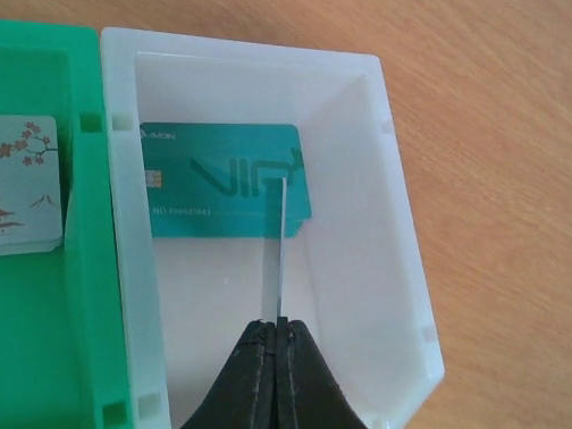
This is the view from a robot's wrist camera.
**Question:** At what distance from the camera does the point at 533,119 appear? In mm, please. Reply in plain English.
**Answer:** 374 mm, roughly.

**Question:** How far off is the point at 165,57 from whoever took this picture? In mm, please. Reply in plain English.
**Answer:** The depth is 156 mm.

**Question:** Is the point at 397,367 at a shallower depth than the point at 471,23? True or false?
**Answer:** true

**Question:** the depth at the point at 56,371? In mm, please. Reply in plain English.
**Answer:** Depth: 189 mm.

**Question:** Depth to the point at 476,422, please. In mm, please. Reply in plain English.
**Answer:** It's about 285 mm away.

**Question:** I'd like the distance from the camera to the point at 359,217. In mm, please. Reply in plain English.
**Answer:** Looks like 210 mm.

